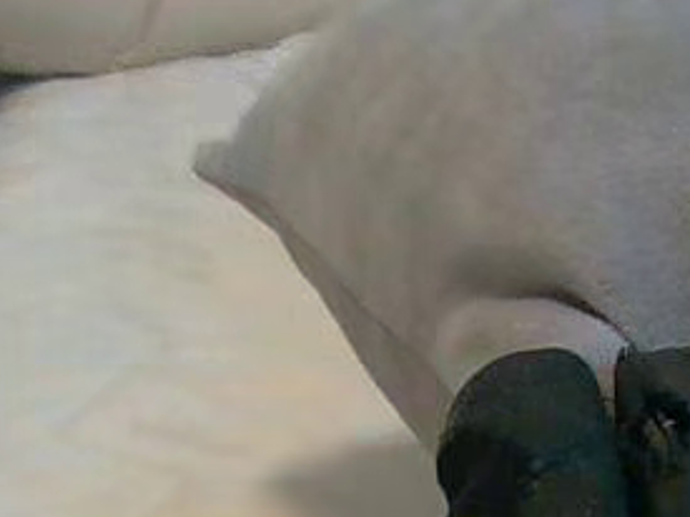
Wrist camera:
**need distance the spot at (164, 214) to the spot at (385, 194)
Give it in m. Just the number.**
0.616

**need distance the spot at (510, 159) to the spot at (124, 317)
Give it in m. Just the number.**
0.543

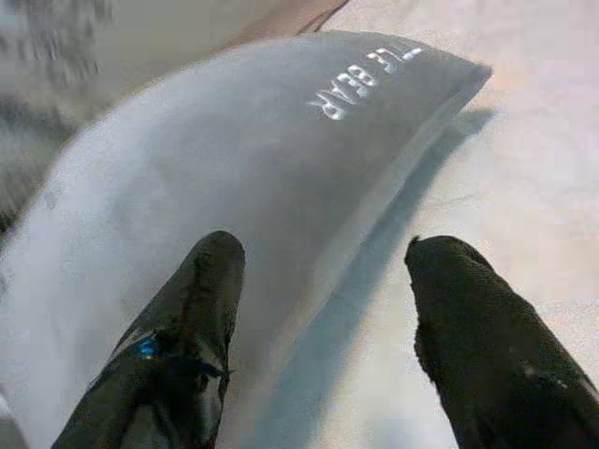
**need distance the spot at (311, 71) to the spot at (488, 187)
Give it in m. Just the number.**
0.190

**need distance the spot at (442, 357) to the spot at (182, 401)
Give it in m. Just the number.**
0.048

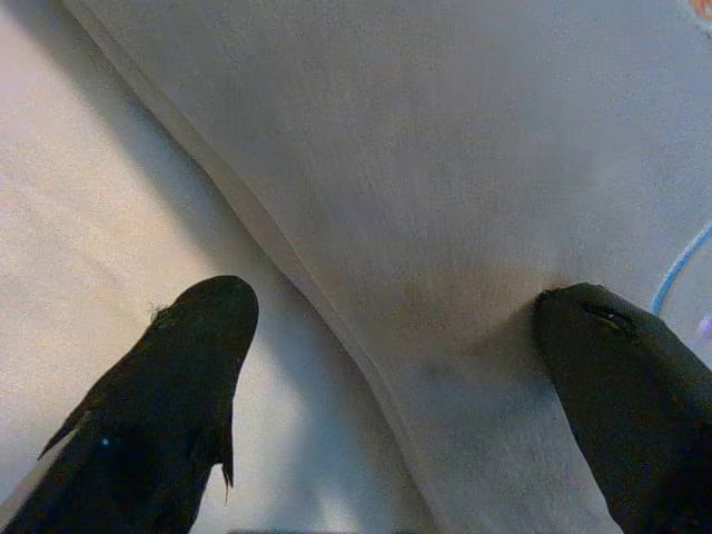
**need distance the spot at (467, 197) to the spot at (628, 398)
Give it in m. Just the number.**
0.051

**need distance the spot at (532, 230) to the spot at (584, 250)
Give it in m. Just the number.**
0.012

